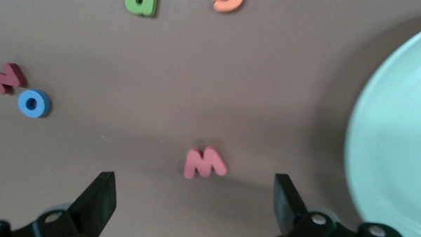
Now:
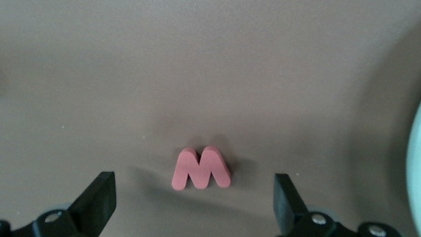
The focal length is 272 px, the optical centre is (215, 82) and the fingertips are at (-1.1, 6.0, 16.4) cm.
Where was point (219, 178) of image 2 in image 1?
[218, 169]
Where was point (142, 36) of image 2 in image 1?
[155, 68]
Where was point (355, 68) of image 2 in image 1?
[315, 81]
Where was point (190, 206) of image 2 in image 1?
[198, 190]
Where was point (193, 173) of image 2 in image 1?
[199, 166]
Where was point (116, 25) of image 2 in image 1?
[135, 61]
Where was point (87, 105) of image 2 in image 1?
[118, 120]
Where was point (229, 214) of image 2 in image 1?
[227, 194]
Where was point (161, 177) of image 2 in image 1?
[175, 170]
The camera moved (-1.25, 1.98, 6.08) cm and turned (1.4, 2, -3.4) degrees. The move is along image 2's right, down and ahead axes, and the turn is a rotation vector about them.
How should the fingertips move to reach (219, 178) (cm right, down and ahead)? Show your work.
Match in image 1: (218, 169)
Lens distortion: small
Corrected for the turn = (218, 169) rotated by (-1.4, -2, 3.4) degrees = (203, 176)
Parallax in x = 203 − 219 = -16 px
Pixels from centre = 203 − 215 = -12 px
Depth = (focal length × move right − pixels from centre × move ahead) / parallax = (272 × (-1.25) − (-12) × 6.08) / (-16) = (-340 − (-72.96)) / (-16) = -267.04 / (-16) = 16.7 cm
Right of the camera = (x − centre x) × depth / focal length = (219 − 215) × 16.7 / 272 = 0.2 cm
Down from the camera = (y − centre y) × depth / focal length = (178 − 82) × 16.7 / 272 = 5.9 cm
Offset = (right, down, depth) − fingertips = (0.2, 5.9, 16.7) − (-1.1, 6.0, 16.4) = (1.3, -0.1, 0.3) cm
Would the fingertips close on that exact spot? yes
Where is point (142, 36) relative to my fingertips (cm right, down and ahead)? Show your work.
Match in image 1: (155, 68)
Lens distortion: small
Corrected for the turn = (155, 68) rotated by (-1.4, -2, 3.4) degrees = (146, 71)
Parallax in y = 71 − 36 = 35 px
Pixels from centre = 71 − 82 = -11 px
Depth = (focal length × move down − pixels from centre × move ahead) / parallax = (272 × 1.98 − (-11) × 6.08) / 35 = (538.56 − (-66.88)) / 35 = 605.44 / 35 = 17.3 cm
Right of the camera = (x − centre x) × depth / focal length = (142 − 215) × 17.3 / 272 = -4.6 cm
Down from the camera = (y − centre y) × depth / focal length = (36 − 82) × 17.3 / 272 = -2.9 cm
Offset = (right, down, depth) − fingertips = (-4.6, -2.9, 17.3) − (-1.1, 6.0, 16.4) = (-3.5, -8.9, 0.9) cm
Would the fingertips close on that exact spot? no
